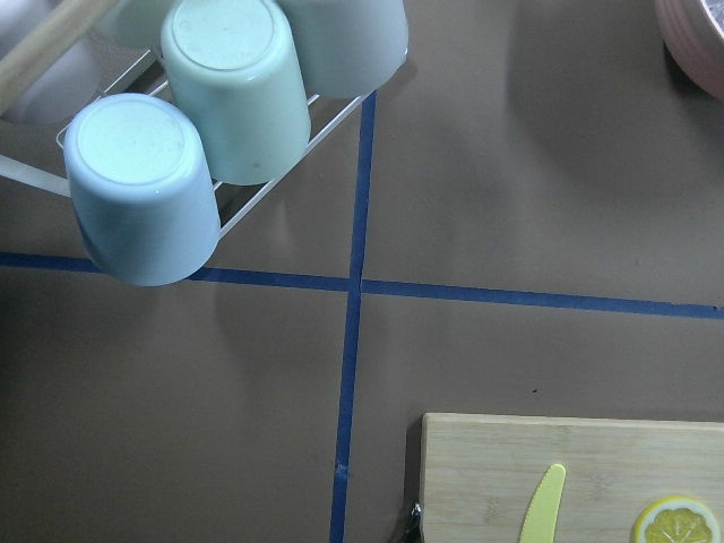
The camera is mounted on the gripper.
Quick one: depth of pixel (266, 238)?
about 37.4 cm
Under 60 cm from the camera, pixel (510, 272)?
yep
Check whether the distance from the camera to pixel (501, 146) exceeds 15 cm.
yep
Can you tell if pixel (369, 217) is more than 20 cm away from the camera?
yep
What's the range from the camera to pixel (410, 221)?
about 37.6 cm
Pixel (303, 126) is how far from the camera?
about 27.7 cm
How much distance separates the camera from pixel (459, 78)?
about 37.9 cm
